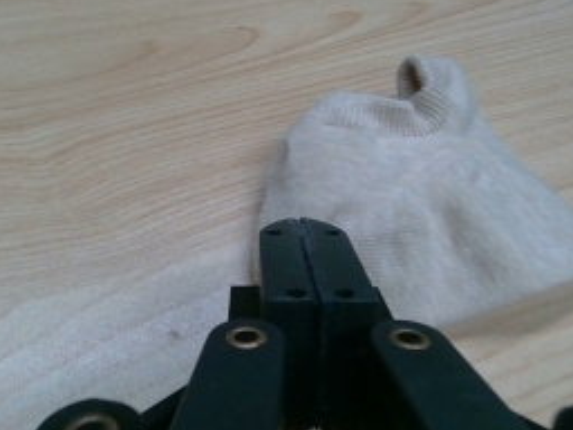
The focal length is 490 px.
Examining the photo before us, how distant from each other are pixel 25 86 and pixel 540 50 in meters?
0.212

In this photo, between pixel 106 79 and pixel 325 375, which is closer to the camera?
pixel 325 375

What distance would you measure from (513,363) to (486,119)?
3.80 inches

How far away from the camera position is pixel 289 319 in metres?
0.077

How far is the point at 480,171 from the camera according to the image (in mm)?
145

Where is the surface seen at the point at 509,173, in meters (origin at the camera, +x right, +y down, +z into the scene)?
(0.066, -0.012, 0.150)

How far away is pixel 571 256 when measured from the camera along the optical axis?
0.445ft

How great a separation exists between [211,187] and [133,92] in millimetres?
48

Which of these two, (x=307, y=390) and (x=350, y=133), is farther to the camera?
(x=350, y=133)

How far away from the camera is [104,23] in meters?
0.184

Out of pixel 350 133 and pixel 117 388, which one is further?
pixel 350 133

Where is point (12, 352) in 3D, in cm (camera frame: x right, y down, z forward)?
(-6.4, 3.2, 10.7)

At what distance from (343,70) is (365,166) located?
0.071m

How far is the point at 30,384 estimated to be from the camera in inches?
4.08

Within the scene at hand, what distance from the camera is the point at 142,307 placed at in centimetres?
11.9

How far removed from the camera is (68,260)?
123 millimetres

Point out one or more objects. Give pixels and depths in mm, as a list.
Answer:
- folded sock (426, 200): 135 mm

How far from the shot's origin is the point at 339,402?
78 millimetres
